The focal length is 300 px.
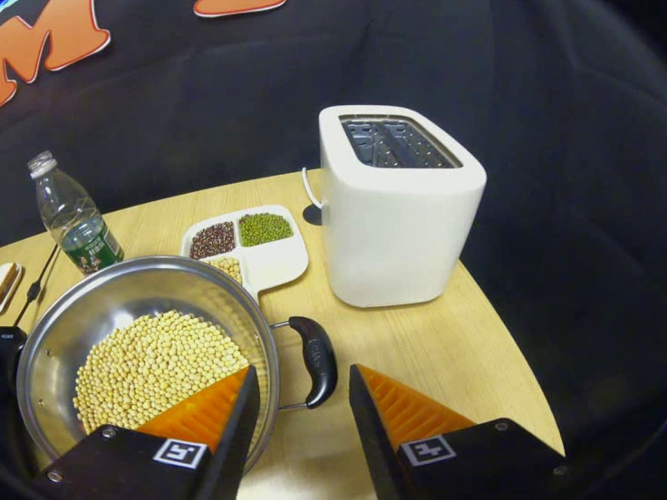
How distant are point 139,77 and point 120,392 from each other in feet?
1.616

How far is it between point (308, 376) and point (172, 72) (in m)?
0.503

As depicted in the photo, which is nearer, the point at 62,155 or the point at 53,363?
the point at 53,363

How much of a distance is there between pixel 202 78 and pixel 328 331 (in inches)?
17.76

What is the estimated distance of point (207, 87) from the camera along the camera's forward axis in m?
0.382

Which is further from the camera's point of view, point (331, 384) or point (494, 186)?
point (494, 186)

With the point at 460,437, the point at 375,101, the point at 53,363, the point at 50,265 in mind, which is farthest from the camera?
the point at 375,101

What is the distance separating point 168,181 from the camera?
0.475 metres

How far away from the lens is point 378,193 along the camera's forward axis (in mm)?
181

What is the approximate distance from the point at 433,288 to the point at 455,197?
106 millimetres

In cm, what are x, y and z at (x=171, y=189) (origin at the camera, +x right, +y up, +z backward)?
(-29.6, 13.4, -48.9)

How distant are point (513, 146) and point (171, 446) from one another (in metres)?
0.771

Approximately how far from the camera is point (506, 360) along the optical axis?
227mm

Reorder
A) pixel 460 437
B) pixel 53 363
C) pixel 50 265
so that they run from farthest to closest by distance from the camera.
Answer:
pixel 50 265, pixel 53 363, pixel 460 437

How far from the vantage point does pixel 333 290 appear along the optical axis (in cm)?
27.0

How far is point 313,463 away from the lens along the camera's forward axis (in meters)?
0.164

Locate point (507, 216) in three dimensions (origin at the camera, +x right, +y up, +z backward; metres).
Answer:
(0.416, 0.097, -0.624)

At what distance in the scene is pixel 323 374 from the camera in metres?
0.194

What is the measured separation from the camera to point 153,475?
0.045 metres

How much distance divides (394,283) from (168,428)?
204mm

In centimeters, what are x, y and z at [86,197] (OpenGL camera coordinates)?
(-22.0, 6.0, -19.9)

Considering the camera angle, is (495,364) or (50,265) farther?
(50,265)

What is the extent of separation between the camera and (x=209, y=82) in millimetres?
376
